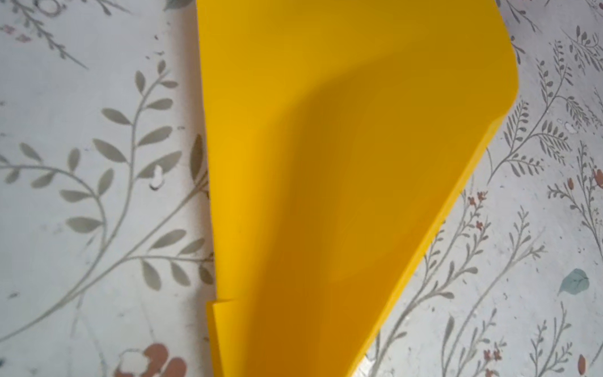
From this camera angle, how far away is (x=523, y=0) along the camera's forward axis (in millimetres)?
241

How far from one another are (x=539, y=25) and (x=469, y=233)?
158mm

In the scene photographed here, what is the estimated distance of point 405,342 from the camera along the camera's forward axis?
120 mm

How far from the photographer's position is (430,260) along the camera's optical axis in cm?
13.8

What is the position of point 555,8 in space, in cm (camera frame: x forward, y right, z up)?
(25.9, 16.3, 10.5)

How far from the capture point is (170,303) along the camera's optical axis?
0.309 feet

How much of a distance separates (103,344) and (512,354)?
142mm

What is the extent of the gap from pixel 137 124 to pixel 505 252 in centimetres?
14.6

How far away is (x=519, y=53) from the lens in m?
0.22

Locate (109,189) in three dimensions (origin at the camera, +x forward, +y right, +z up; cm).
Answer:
(9.8, -4.8, -0.1)

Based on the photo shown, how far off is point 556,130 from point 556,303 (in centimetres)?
9.4

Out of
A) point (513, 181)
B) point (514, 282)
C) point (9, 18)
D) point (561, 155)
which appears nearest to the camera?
point (9, 18)

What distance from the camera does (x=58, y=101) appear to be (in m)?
0.10

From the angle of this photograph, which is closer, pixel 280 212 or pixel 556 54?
pixel 280 212

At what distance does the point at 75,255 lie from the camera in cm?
8.9

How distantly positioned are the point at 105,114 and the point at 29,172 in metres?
0.02

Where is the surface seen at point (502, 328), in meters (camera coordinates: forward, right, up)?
(0.142, 0.079, -0.052)

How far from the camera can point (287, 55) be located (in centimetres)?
13.1

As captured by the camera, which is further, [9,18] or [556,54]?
[556,54]

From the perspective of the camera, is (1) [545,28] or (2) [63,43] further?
(1) [545,28]

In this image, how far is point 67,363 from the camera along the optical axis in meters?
0.08

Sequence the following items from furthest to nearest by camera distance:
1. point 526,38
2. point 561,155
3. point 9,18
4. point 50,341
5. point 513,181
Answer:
point 526,38 → point 561,155 → point 513,181 → point 9,18 → point 50,341
